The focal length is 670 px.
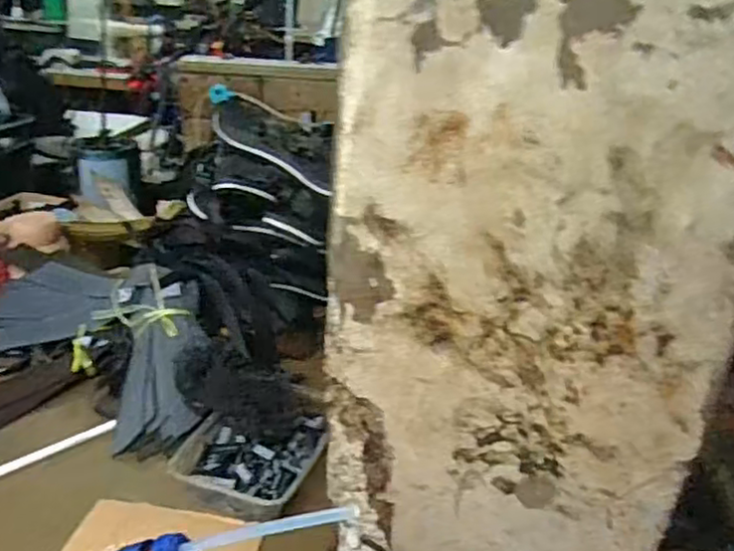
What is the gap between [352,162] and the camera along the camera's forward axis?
0.336 m

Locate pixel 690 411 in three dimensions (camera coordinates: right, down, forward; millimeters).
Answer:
(170, 71, 354)

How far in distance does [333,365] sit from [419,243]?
9.3cm

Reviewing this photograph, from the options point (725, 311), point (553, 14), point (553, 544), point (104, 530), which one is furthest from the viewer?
point (104, 530)

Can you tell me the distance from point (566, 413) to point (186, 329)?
1.618 feet

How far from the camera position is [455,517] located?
41.4cm

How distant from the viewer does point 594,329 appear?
0.347 metres

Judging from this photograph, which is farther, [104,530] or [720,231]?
[104,530]

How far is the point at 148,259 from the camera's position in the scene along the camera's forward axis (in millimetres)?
835

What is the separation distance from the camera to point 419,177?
33.3 centimetres

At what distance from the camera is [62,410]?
2.385 ft

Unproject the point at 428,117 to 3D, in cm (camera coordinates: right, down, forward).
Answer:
(2.9, -7.5, 32.0)

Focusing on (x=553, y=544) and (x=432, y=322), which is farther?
(x=553, y=544)

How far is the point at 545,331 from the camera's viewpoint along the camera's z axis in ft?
1.156

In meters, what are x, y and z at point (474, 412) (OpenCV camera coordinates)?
(0.061, 0.077, 0.380)

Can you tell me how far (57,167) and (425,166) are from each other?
3.521ft

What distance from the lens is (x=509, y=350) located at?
0.361m

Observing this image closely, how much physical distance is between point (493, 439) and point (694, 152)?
0.187 m

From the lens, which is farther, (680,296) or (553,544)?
(553,544)

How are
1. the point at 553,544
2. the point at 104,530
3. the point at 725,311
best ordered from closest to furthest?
the point at 725,311, the point at 553,544, the point at 104,530

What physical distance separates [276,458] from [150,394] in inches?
6.17

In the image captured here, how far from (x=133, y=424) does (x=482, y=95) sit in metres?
0.536

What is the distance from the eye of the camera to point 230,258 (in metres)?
0.837
